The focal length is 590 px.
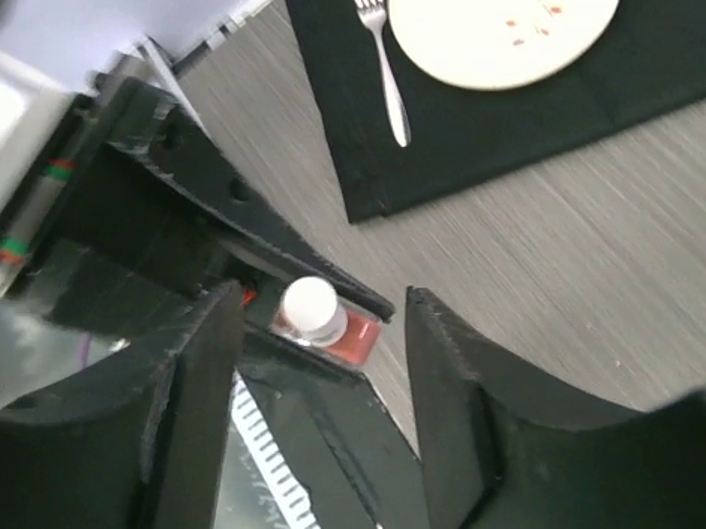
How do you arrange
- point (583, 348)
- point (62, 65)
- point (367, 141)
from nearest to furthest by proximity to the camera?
point (583, 348) → point (367, 141) → point (62, 65)

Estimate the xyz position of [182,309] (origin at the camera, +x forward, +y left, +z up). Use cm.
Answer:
(18.3, 5.4, -1.4)

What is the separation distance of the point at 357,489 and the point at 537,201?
11.20 inches

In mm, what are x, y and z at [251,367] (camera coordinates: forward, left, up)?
(548, 95, -95)

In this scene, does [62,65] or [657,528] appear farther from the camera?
[62,65]

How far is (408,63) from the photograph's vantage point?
21.68 inches

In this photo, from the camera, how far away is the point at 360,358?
20.9 centimetres

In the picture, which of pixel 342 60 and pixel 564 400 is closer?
pixel 564 400

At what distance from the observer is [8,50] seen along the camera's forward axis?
59.0 cm

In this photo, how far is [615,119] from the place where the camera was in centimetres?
48.2

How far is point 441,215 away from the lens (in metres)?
0.523

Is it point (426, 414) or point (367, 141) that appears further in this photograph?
point (367, 141)

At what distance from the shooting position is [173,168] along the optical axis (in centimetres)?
16.5

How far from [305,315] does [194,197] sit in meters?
0.050

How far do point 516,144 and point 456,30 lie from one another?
0.415 ft

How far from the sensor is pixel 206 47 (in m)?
0.657

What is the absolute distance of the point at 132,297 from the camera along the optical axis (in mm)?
166

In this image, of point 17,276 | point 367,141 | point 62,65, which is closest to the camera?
point 17,276

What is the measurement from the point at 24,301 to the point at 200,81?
542 mm

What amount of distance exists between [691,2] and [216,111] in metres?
0.454

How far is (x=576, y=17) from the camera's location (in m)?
0.502

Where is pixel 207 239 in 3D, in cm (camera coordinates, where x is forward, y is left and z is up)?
(22.4, 5.6, 1.0)

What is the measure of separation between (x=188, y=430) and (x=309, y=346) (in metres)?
0.108
